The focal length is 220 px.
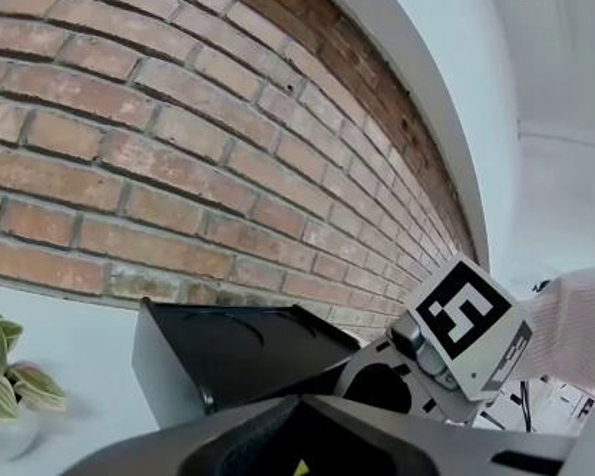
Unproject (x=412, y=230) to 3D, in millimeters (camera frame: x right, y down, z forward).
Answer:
(402, -38, 722)

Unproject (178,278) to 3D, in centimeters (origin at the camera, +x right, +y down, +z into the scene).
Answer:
(-18.8, 5.9, 31.1)

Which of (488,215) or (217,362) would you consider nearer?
(217,362)

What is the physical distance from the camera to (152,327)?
0.140 m

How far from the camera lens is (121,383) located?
14.0cm

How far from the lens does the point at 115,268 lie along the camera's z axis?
253 mm

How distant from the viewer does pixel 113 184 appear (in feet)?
0.794

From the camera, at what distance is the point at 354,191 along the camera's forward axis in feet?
1.677

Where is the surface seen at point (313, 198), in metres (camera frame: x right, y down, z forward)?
(0.032, -0.080, 0.443)

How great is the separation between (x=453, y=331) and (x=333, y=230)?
1.259ft

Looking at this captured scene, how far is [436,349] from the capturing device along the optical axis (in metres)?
0.120

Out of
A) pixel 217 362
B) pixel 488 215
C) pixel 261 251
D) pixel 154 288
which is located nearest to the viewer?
pixel 217 362

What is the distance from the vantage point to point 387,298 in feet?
2.358

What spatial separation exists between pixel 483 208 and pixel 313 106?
93.4cm

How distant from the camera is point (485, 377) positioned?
8.5 centimetres

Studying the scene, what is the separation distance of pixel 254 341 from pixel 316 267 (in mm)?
299

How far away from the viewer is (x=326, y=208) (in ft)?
1.534

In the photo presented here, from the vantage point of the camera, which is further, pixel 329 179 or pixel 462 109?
pixel 462 109

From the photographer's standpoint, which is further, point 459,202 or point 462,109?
point 459,202

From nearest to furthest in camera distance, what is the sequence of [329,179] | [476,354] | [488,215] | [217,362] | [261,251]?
[476,354] → [217,362] → [261,251] → [329,179] → [488,215]

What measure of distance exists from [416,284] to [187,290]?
0.884 metres

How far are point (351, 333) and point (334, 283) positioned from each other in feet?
0.738

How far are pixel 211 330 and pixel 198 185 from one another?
220 millimetres
